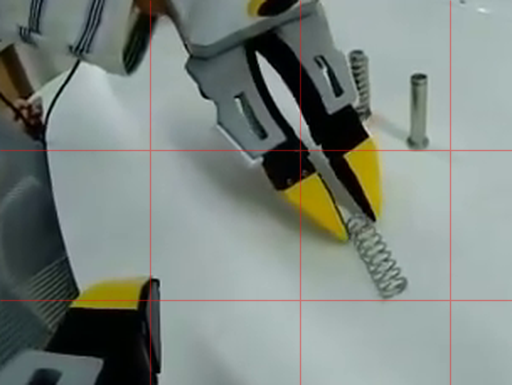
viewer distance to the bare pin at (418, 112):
22.4 cm
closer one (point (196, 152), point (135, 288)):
point (135, 288)
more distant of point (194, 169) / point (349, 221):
point (194, 169)
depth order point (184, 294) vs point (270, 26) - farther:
point (184, 294)
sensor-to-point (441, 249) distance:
18.6 cm
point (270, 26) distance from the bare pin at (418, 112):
12.1 cm
